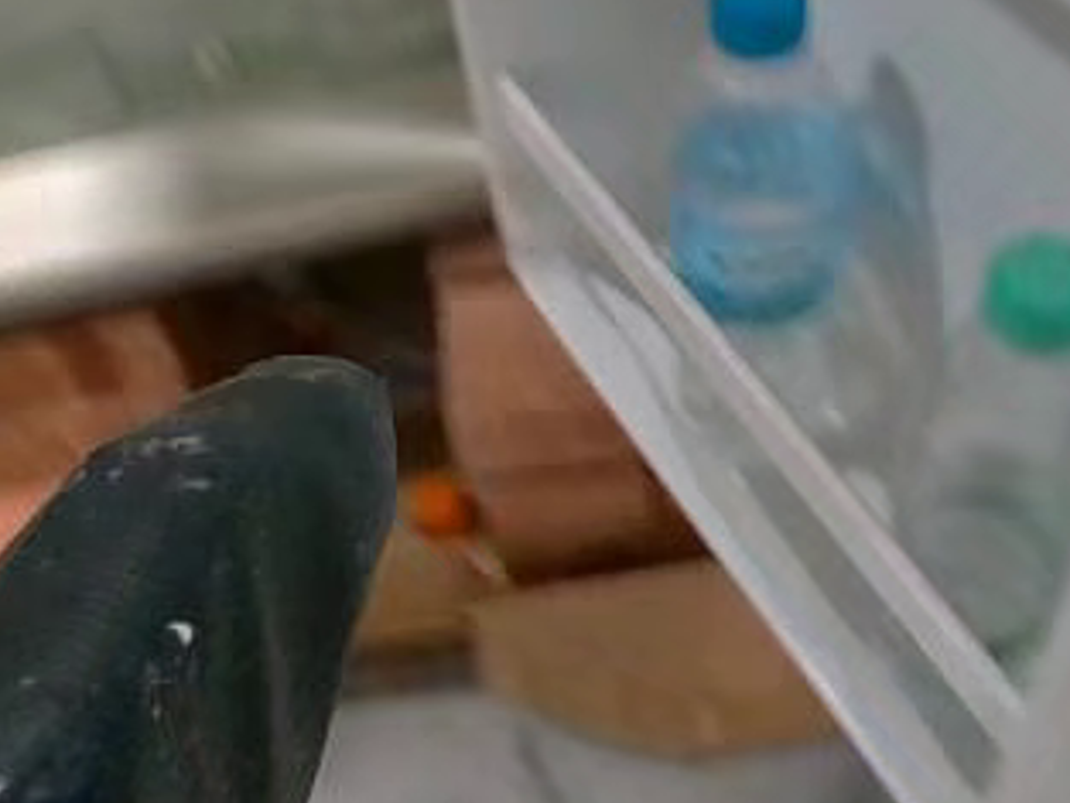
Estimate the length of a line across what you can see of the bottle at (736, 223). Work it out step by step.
Actual size: about 5.8 cm
Edge pixels: (672, 231), (855, 209)
Size in the image = sqrt((855 - 672)^2 + (231 - 209)^2) = 184 px
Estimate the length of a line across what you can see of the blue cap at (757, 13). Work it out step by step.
Actual size: about 2.6 cm
Edge pixels: (712, 13), (805, 13)
Size in the image = 805 - 712 = 93 px
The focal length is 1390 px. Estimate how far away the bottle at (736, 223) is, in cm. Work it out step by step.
Distance from the camera = focal length * actual size / size in the image = 1390 * 5.8 / 184 = 43.8 cm
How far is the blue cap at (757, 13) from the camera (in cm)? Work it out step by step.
Distance from the camera = focal length * actual size / size in the image = 1390 * 2.6 / 93 = 38.9 cm
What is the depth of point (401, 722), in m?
0.795
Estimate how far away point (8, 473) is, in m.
0.790
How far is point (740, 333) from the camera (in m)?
0.444
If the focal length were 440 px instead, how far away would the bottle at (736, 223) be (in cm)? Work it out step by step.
Distance from the camera = focal length * actual size / size in the image = 440 * 5.8 / 184 = 13.9 cm
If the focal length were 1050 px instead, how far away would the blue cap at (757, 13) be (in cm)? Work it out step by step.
Distance from the camera = focal length * actual size / size in the image = 1050 * 2.6 / 93 = 29.4 cm
